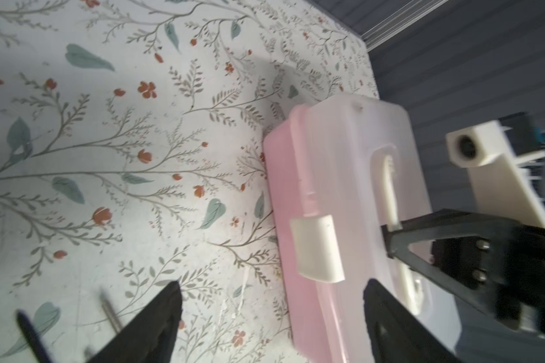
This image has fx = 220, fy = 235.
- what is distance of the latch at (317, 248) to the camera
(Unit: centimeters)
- The latch at (317, 248) sits 18.6 centimeters from the camera.
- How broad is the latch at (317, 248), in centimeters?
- A gripper closing on the latch at (317, 248) needs an opening of about 4.0 centimeters.
